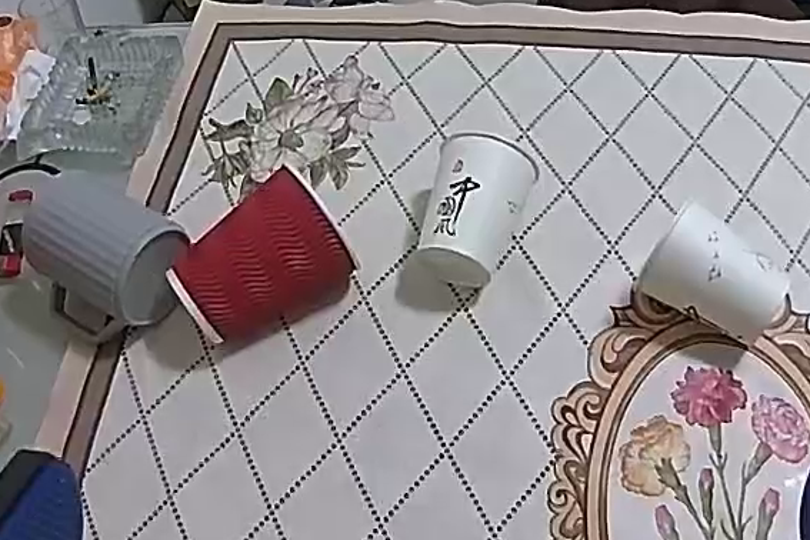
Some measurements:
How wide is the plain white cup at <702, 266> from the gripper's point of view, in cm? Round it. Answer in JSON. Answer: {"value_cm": 6}
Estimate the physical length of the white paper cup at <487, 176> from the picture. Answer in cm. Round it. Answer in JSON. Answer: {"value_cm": 10}
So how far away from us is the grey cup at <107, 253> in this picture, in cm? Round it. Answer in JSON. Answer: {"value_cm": 54}
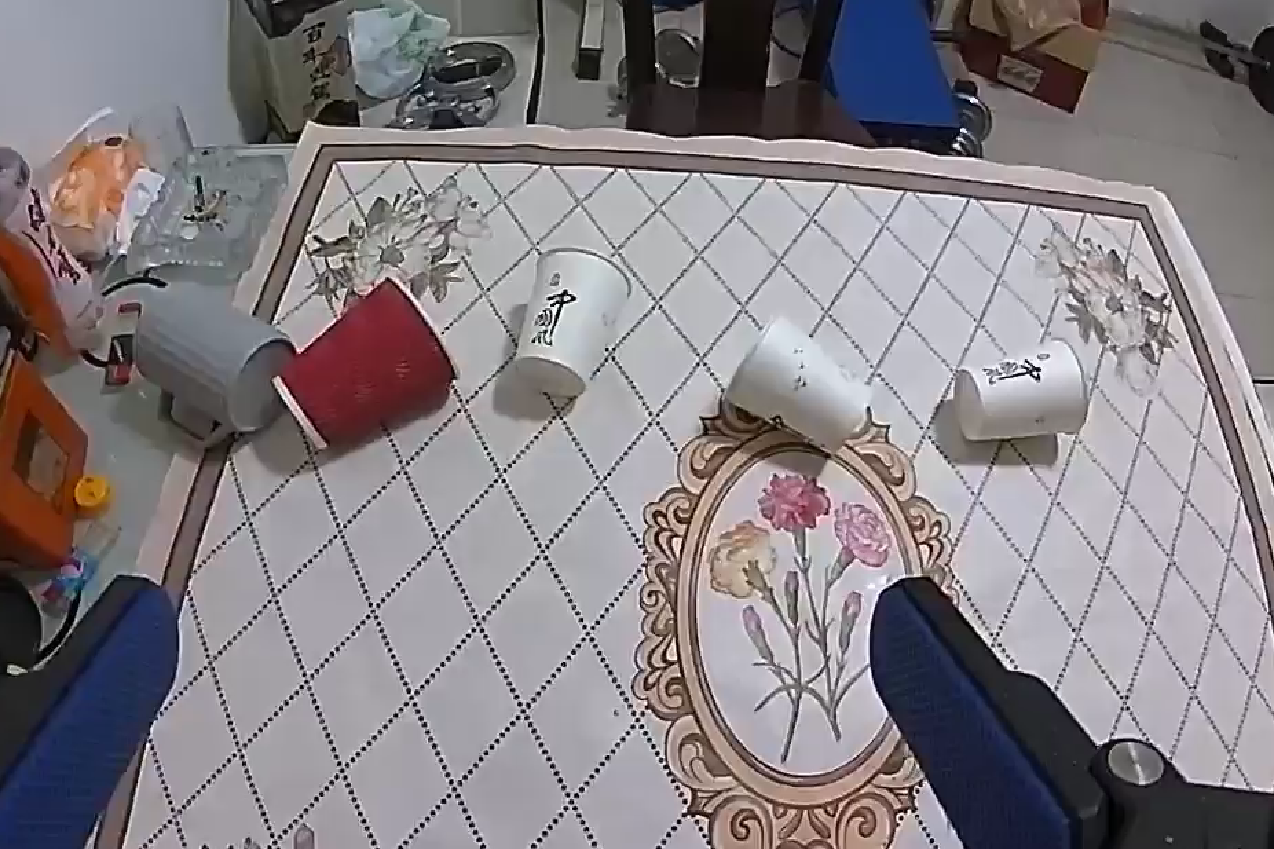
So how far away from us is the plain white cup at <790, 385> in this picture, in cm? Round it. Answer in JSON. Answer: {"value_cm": 53}
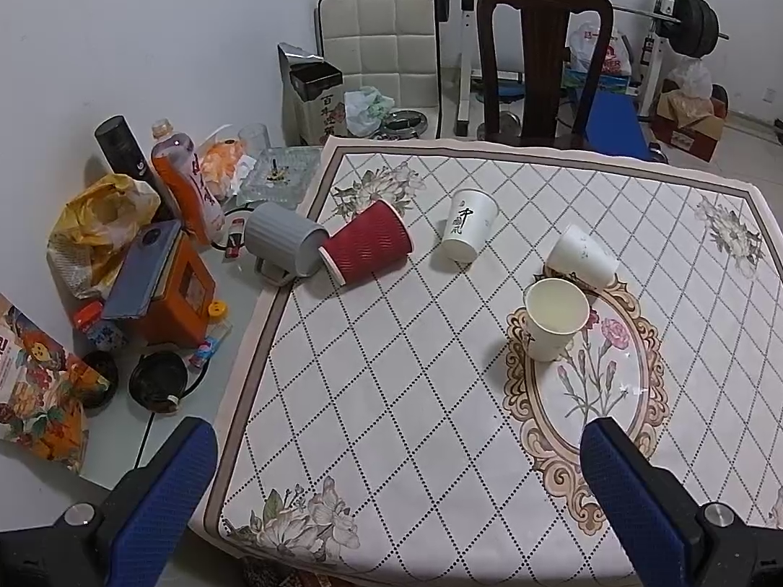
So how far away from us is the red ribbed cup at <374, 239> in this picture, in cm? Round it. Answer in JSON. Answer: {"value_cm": 57}
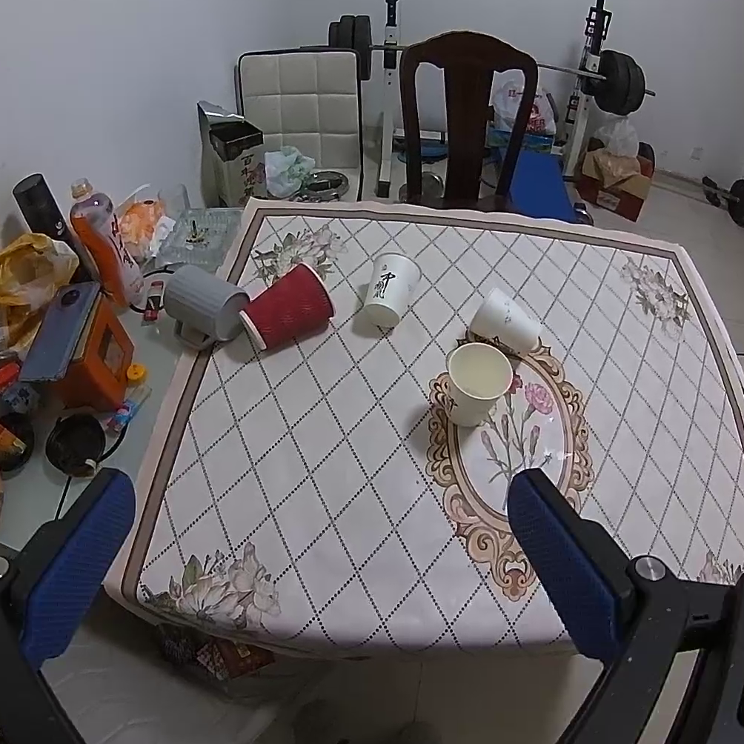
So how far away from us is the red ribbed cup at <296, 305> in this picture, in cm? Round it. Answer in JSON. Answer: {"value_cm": 58}
